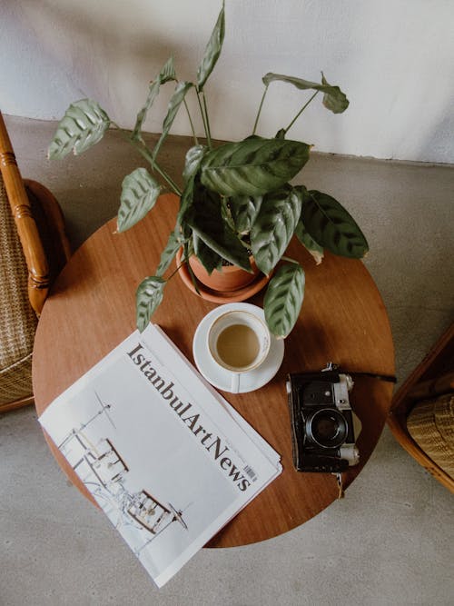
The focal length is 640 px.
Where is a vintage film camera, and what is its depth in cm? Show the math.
Pixel: (322, 421)
Opposite edges: (317, 372), (328, 471)
Apparent span = √((328 − 317)² + (471 − 372)²) = 100 px
Actual span ≈ 13.7 cm
Distance from the camera = focal length × actual span ÷ apparent span = 640 × 13.7 ÷ 100 = 87.7 cm
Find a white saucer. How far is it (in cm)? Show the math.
Pixel: (225, 375)
Opposite edges: (195, 331), (272, 376)
Apparent span = √((272 − 195)² + (376 − 331)²) = 89 px
Actual span ≈ 12.9 cm
Distance from the camera = focal length × actual span ÷ apparent span = 640 × 12.9 ÷ 89 = 92.8 cm
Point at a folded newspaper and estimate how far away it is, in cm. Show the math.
Pixel: (159, 450)
Opposite edges: (99, 362), (215, 533)
Apparent span = √((215 − 99)² + (533 − 362)²) = 207 px
Actual span ≈ 29.6 cm
Distance from the camera = focal length × actual span ÷ apparent span = 640 × 29.6 ÷ 207 = 91.5 cm
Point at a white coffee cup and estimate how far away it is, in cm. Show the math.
Pixel: (238, 343)
Opposite edges: (236, 392), (240, 310)
Apparent span = √((240 − 236)² + (392 − 310)²) = 82 px
Actual span ≈ 11.9 cm
Distance from the camera = focal length × actual span ÷ apparent span = 640 × 11.9 ÷ 82 = 92.9 cm
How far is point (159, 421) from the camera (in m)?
0.932
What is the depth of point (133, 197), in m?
0.800
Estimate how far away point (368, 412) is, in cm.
93.2
